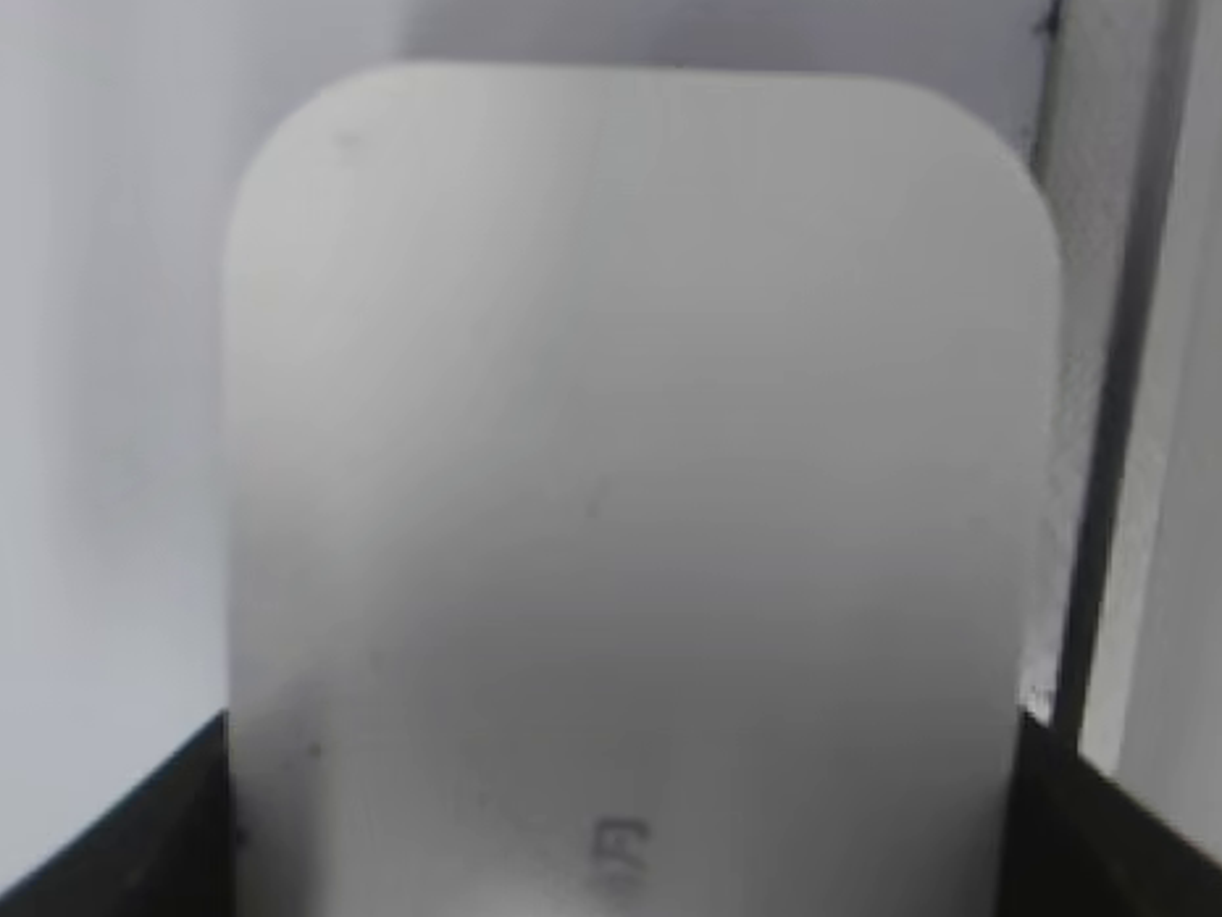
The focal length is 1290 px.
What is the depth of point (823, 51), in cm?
13.4
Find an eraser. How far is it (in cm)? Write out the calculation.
Position in the image: (629, 532)
Edge pixels: (232, 626), (1023, 626)
Apparent size = 1023 - 232 = 791 px
True size ~ 6.1 cm
Distance = focal length * true size / apparent size = 1290 * 6.1 / 791 = 9.9 cm
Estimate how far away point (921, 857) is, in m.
0.101
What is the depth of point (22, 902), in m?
0.083
